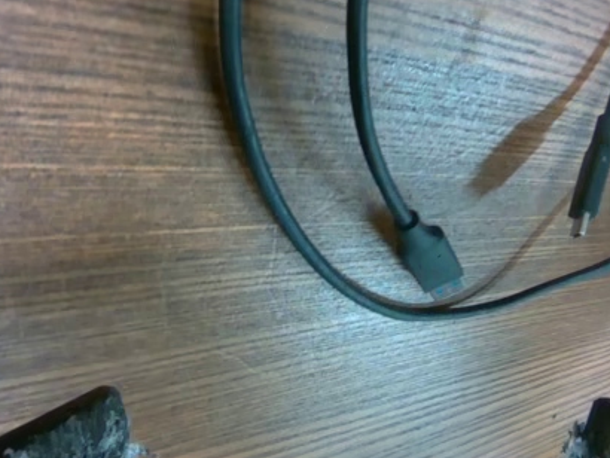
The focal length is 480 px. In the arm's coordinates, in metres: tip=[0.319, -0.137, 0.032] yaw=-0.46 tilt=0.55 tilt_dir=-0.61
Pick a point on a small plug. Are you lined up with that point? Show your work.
Small plug: at (597, 158)
Where the gripper would land: (268, 293)
Error right in the picture ≈ 0.110 m
Error up in the picture ≈ 0.023 m
Picture right, in the arm's axes = (cos(yaw), sin(yaw)) = (cos(-0.46), sin(-0.46)) = (0.896, -0.444)
Picture up, in the arm's axes = (-sin(yaw), cos(yaw)) = (0.444, 0.896)
Move = error right × picture right + error up × picture up = 0.110 × (0.896, -0.444) + 0.023 × (0.444, 0.896) = (0.109, -0.028) m
Target = tip + move = (0.319, -0.137) + (0.109, -0.028) = (0.428, -0.165) m
Distance to move = √(0.109² + (-0.028)²) = 0.113 m
Lined up (within 0.02 m)? 0.113 ≥ 0.02, so no
